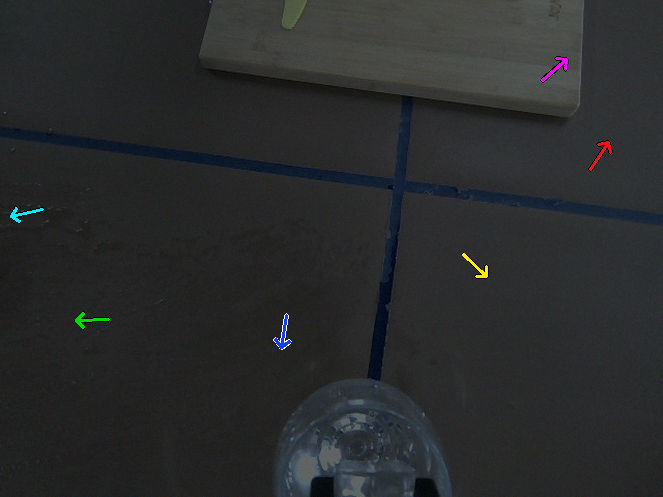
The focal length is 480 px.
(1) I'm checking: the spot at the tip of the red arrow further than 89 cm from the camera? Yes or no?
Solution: No
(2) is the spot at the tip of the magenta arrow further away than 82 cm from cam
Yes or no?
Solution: No
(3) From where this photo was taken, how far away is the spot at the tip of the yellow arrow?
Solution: About 38.8 cm
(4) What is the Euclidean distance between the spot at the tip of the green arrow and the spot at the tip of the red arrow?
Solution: About 47.0 cm
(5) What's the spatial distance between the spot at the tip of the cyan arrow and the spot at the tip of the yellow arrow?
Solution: About 40.1 cm
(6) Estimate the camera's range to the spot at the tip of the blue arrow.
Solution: About 37.7 cm
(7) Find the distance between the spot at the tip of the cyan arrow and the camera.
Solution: About 40.7 cm
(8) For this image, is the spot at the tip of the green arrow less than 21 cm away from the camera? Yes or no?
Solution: No
